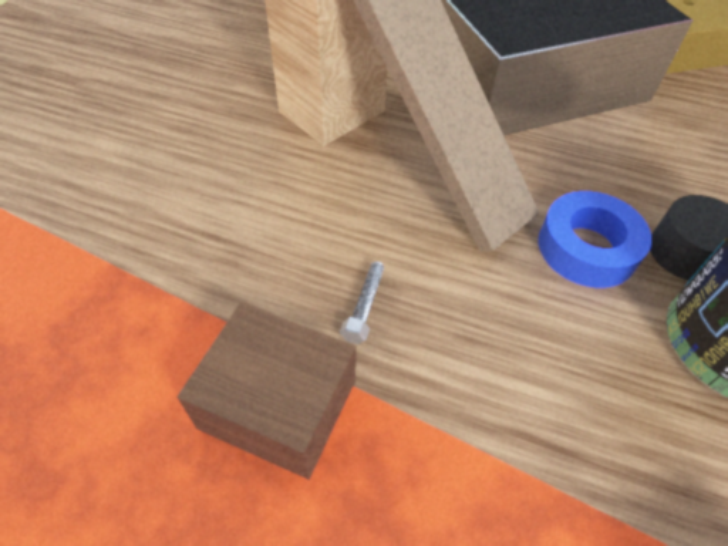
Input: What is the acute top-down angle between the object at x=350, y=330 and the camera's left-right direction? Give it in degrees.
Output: 74°.
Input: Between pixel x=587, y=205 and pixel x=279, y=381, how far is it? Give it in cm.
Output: 21.0 centimetres.
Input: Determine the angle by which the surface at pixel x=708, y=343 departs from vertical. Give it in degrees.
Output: 0°.
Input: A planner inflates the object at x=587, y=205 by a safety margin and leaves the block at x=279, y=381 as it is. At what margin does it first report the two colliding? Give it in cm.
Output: 13.6 centimetres.
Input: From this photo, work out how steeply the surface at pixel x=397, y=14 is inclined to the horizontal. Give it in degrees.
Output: 43°.
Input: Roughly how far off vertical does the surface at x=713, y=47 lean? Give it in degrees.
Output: 0°.
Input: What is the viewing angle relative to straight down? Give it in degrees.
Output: 37°.
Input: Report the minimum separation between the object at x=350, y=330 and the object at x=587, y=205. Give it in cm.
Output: 9.5 centimetres.
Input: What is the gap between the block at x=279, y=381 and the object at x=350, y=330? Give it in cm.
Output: 2.0 centimetres.
